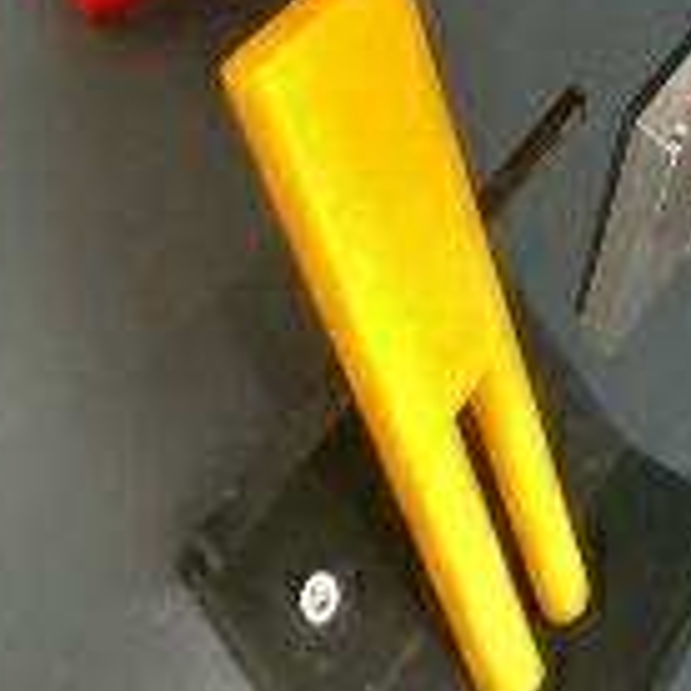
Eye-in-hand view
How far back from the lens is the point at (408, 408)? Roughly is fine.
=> Approximately 17 centimeters
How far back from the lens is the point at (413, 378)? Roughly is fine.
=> Approximately 17 centimeters
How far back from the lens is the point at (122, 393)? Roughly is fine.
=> Approximately 22 centimeters
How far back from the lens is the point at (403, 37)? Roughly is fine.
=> Approximately 15 centimeters
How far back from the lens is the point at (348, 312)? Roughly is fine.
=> Approximately 15 centimeters
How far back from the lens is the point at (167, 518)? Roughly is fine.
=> Approximately 22 centimeters
